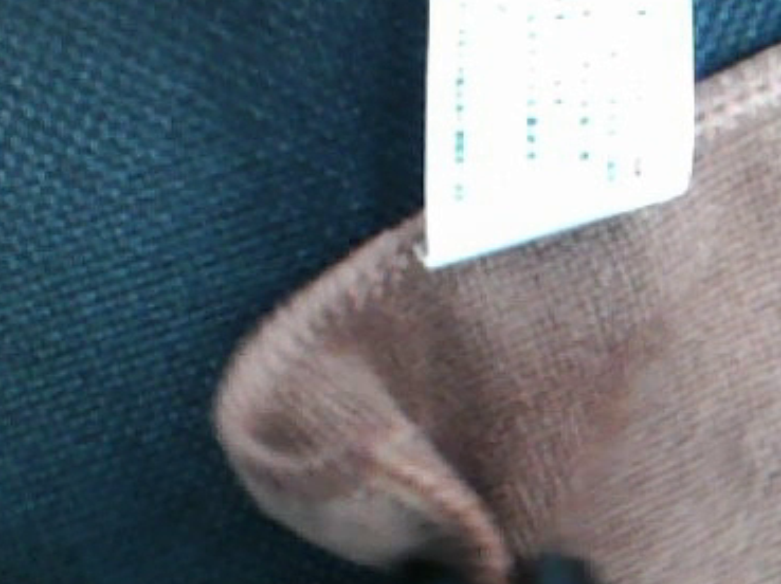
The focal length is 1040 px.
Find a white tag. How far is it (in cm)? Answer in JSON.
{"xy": [561, 49], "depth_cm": 11.0}
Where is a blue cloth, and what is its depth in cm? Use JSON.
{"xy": [109, 121], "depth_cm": 11.0}
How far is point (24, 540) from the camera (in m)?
0.114
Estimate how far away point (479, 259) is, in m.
0.115
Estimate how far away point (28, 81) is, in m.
0.109
